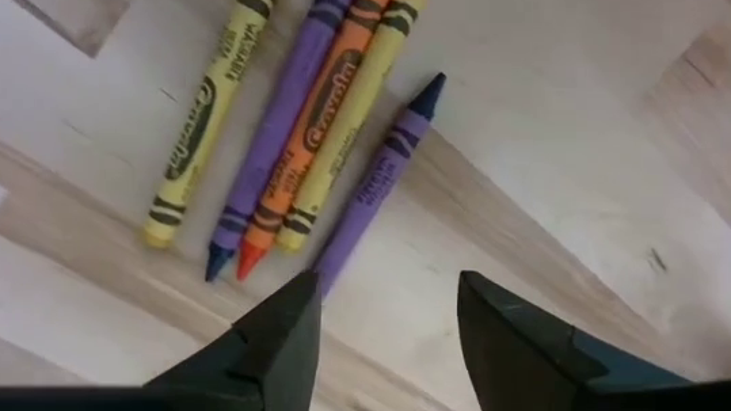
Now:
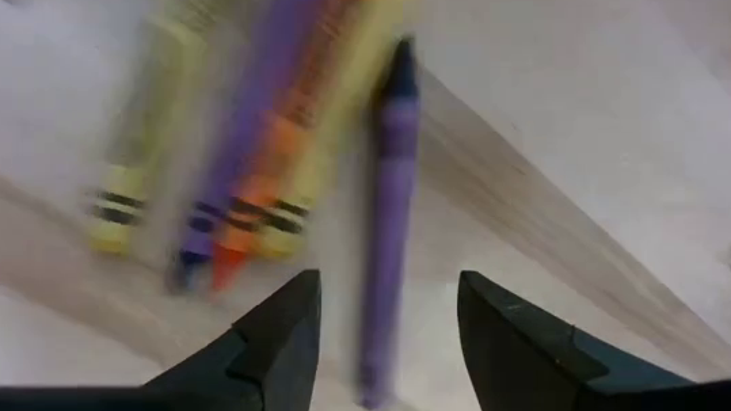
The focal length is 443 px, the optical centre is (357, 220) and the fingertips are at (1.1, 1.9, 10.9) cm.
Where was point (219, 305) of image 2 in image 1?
[242, 291]
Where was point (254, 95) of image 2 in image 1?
[278, 128]
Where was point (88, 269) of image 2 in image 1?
[140, 260]
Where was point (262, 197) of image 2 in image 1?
[282, 206]
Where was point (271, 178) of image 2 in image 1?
[290, 191]
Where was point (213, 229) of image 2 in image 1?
[242, 230]
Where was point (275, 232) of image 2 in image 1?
[290, 233]
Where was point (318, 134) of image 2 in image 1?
[325, 157]
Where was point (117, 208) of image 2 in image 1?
[166, 212]
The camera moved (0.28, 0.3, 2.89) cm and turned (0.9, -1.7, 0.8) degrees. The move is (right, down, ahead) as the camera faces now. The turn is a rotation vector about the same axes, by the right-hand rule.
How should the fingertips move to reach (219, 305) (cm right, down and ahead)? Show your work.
Same point in image 1: (242, 291)
Lens distortion: small
Without the rotation = (242, 291) rotated by (-0.9, 1.7, -0.8) degrees = (257, 299)
Parallax in x = 257 - 219 = 38 px
Pixels from centre = 257 - 357 = -100 px
Depth = (focal length · move right - pixels from centre · move ahead) / parallax = (443 · 0.28 - (-100) · 2.89) / 38 = (124.04 - (-289)) / 38 = 413.04 / 38 = 10.9 cm
Right of the camera = (x - centre x) · depth / focal length = (219 - 357) · 10.9 / 443 = -3.4 cm
Down from the camera = (y - centre y) · depth / focal length = (305 - 220) · 10.9 / 443 = 2.1 cm
From the fingertips = (right, down, depth) - fingertips = (-3.4, 2.1, 10.9) - (1.1, 1.9, 10.9) = (-4.5, 0.2, 0.0) cm
Would the fingertips close on that exact spot? maybe
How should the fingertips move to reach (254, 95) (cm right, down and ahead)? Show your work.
Same point in image 1: (278, 128)
Lens distortion: small
Without the rotation = (278, 128) rotated by (-0.9, 1.7, -0.8) degrees = (291, 137)
Parallax in y = 137 - 95 = 42 px
Pixels from centre = 137 - 220 = -83 px
Depth = (focal length · move down - pixels from centre · move ahead) / parallax = (443 · 0.3 - (-83) · 2.89) / 42 = (132.9 - (-239.87)) / 42 = 372.77 / 42 = 8.9 cm
Right of the camera = (x - centre x) · depth / focal length = (254 - 357) · 8.9 / 443 = -2.1 cm
Down from the camera = (y - centre y) · depth / focal length = (95 - 220) · 8.9 / 443 = -2.5 cm
From the fingertips = (right, down, depth) - fingertips = (-2.1, -2.5, 8.9) - (1.1, 1.9, 10.9) = (-3.2, -4.4, -2.0) cm
Would the fingertips close on that exact spot? no
